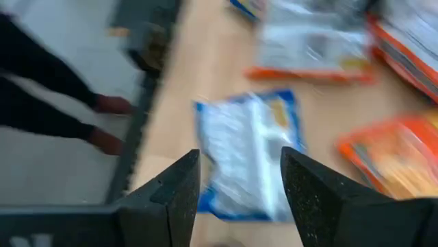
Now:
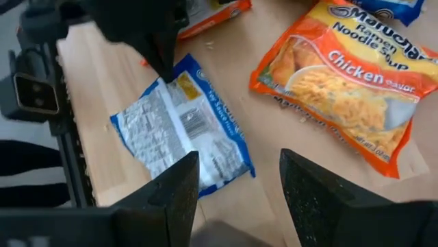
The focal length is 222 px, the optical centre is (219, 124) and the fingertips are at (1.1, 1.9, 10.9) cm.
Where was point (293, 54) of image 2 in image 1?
[396, 141]
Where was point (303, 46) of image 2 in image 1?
[409, 139]
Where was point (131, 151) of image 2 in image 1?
[203, 142]
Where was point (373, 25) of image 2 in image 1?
out of view
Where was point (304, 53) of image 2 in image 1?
[407, 145]
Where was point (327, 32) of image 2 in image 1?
out of view
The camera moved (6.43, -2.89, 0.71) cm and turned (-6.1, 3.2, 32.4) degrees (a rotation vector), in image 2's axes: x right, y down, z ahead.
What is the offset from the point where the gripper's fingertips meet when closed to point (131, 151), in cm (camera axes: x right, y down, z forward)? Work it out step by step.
In image 1: (203, 142)
Lens distortion: small
With the camera's turn undone = (203, 142) rotated by (6.1, -3.2, -32.4) degrees = (197, 129)
Disparity in x = 197 - 131 = 66 px
Pixels from centre = 197 - 219 = -22 px
Depth = (focal length * move right - pixels from centre * move ahead) / disparity = (222 * 6.43 - (-22) * 0.71) / 66 = (1427.46 - (-15.62)) / 66 = 1443.08 / 66 = 21.9 cm
Right of the camera = (x - centre x) * depth / focal length = (131 - 219) * 21.9 / 222 = -8.7 cm
Down from the camera = (y - centre y) * depth / focal length = (151 - 124) * 21.9 / 222 = 2.7 cm
From the fingertips = (right, down, depth) - fingertips = (-8.7, 2.7, 21.9) - (1.1, 1.9, 10.9) = (-9.8, 0.8, 11.0) cm
If I closed now, would that point be between the fingertips? no
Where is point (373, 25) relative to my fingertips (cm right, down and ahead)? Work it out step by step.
In image 1: out of view, so can't triangulate
Estimated depth: about 18.5 cm
Right of the camera: about 13.0 cm
Down from the camera: about -8.4 cm
From the fingertips = (right, down, depth) - fingertips = (13.0, -8.4, 18.5) - (1.1, 1.9, 10.9) = (11.9, -10.3, 7.6) cm
If I closed now, would that point be between the fingertips? no
